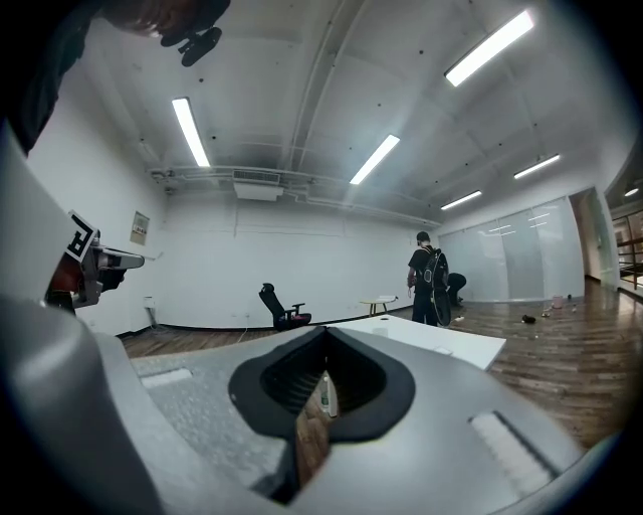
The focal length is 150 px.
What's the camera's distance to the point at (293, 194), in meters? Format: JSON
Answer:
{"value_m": 2.825}
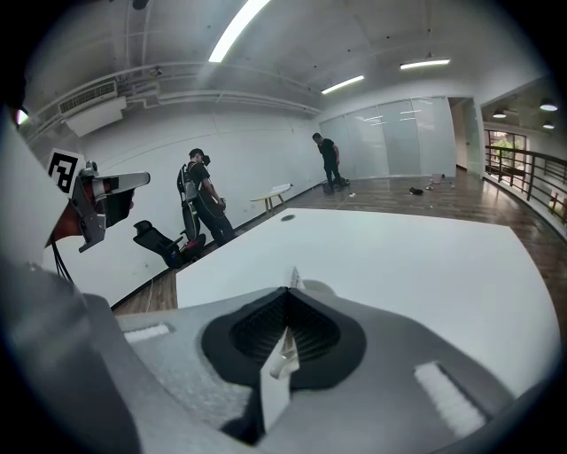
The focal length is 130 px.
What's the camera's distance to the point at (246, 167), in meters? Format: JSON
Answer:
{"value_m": 2.740}
